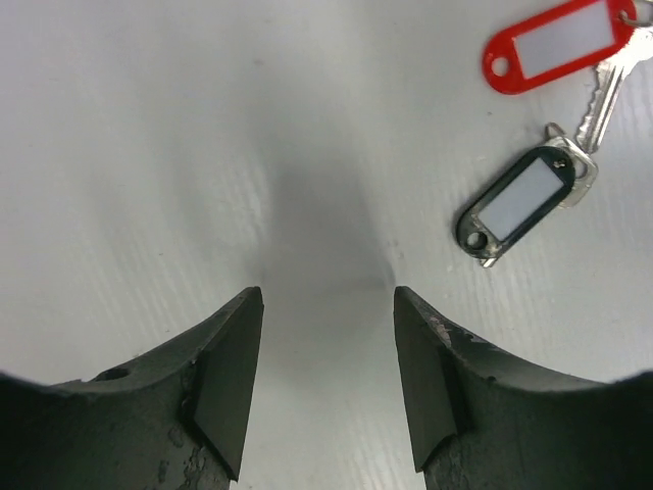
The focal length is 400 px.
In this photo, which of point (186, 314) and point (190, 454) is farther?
point (186, 314)

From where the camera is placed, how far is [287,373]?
6.49 inches

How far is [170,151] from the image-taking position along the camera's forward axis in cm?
14.7

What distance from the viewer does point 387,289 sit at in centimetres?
15.5

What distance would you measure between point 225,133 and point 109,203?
0.054 metres

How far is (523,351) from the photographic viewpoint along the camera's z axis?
0.520 feet

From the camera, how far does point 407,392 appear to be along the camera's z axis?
121mm

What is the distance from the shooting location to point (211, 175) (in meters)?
0.148

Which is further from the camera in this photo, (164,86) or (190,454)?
(164,86)

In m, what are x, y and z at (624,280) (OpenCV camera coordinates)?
(0.111, 0.014, 0.150)

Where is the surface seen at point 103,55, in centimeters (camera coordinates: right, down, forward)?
(-8.2, -6.7, 14.1)

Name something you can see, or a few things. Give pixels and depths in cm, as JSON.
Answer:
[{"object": "black-tagged key", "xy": [515, 201], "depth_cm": 14.4}, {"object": "desk", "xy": [153, 123], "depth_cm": 14.5}]

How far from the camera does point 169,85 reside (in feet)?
0.466

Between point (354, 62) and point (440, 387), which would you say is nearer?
point (440, 387)

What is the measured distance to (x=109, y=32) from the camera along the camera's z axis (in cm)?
13.9

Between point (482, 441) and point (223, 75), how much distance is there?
0.135 metres

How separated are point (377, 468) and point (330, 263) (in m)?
0.095

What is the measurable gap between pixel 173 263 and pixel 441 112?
116 mm
